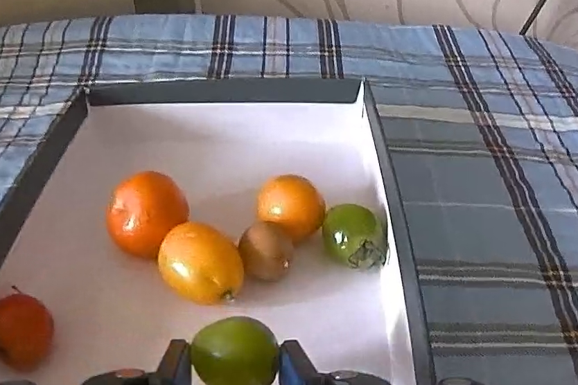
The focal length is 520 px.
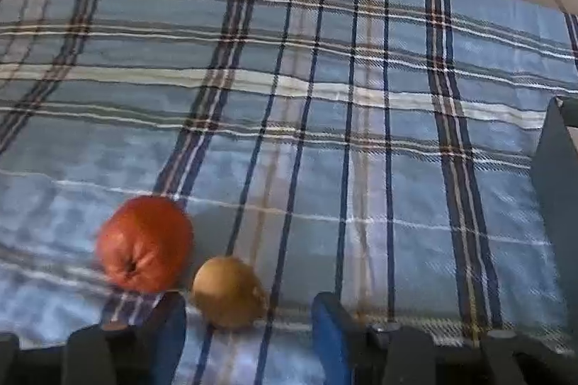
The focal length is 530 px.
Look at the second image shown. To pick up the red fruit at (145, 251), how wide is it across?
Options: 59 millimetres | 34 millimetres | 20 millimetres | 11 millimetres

34 millimetres

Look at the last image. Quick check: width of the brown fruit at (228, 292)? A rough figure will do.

22 millimetres

